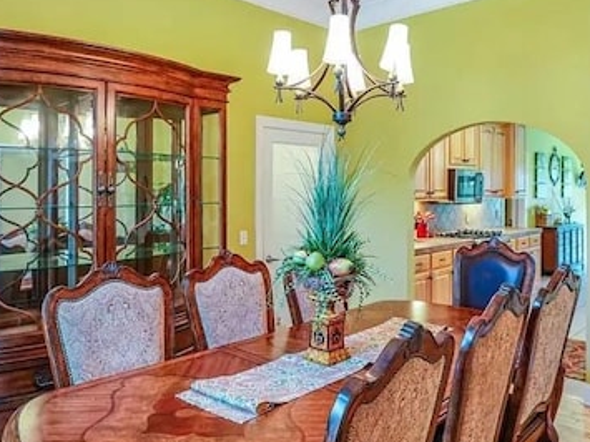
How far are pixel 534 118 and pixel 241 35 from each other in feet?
7.41

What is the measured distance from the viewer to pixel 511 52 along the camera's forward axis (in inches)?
162

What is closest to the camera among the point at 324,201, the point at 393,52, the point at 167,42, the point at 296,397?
the point at 296,397

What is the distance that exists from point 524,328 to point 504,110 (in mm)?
2621

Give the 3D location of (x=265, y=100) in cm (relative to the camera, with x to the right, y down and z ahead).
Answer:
(-23, -96, 453)

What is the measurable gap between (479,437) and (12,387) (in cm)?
216

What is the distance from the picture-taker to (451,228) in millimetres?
7328

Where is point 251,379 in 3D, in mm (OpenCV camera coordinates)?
(-147, 550, 1951)

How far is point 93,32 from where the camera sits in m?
3.53

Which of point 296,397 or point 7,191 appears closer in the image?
point 296,397

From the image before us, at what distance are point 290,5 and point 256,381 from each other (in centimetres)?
357

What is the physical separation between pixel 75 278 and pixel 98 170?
59cm

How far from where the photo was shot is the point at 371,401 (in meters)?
1.06

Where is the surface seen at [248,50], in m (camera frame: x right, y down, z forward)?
(-0.35, -1.32, 4.42)

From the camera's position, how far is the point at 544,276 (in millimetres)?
8566

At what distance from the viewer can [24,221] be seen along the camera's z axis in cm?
288

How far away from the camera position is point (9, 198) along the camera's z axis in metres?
2.83

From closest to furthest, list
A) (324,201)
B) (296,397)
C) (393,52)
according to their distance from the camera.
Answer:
1. (296,397)
2. (324,201)
3. (393,52)

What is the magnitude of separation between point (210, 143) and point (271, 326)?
54.4 inches

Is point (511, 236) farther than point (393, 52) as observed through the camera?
Yes

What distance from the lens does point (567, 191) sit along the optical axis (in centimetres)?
975

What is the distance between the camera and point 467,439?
1.63 m

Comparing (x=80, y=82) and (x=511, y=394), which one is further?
(x=80, y=82)
